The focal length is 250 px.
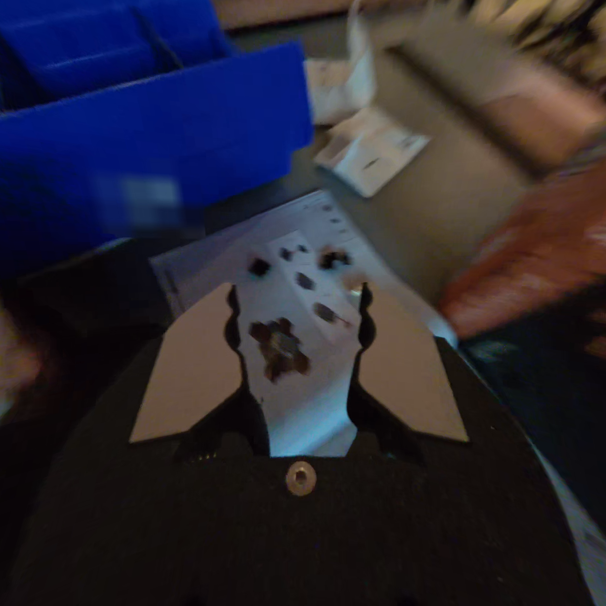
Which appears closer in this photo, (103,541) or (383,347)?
(103,541)

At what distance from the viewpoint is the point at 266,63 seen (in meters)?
0.161

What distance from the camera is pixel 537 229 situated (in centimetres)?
13.0

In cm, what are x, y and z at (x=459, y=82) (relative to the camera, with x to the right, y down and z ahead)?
(21.5, -30.3, 35.0)

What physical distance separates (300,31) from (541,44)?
7.610 feet

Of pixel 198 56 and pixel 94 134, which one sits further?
pixel 198 56

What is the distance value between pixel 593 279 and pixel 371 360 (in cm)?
11.1

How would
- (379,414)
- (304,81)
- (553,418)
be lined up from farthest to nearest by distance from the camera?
(304,81) → (553,418) → (379,414)

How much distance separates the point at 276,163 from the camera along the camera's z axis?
23.7 cm

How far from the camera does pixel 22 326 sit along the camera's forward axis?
139 mm

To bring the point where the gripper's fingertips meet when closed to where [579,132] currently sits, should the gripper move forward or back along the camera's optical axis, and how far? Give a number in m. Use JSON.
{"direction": "forward", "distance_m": 0.173}

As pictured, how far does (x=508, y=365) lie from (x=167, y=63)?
38.0 cm

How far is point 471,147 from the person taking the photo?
0.298m

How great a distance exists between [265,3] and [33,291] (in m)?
0.474

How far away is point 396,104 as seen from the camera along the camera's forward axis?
0.325 m

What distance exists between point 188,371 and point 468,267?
0.667 ft

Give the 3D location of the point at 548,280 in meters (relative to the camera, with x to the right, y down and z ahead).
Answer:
(0.120, -0.011, 0.125)

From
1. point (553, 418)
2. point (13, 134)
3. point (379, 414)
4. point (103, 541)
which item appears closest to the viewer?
point (103, 541)

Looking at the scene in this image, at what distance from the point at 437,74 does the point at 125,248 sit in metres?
0.458

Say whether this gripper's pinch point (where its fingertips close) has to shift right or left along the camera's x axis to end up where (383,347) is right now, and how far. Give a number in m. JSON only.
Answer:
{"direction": "right", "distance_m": 0.028}

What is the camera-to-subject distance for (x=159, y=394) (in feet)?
0.228

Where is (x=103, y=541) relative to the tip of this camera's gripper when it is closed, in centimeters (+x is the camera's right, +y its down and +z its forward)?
(-3.2, 4.9, -10.2)

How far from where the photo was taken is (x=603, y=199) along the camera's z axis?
0.098m

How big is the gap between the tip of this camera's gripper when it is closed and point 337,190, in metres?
0.164

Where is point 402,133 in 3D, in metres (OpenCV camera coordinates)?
(0.112, -0.191, 0.285)

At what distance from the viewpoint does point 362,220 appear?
24.9cm

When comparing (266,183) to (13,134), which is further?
(266,183)
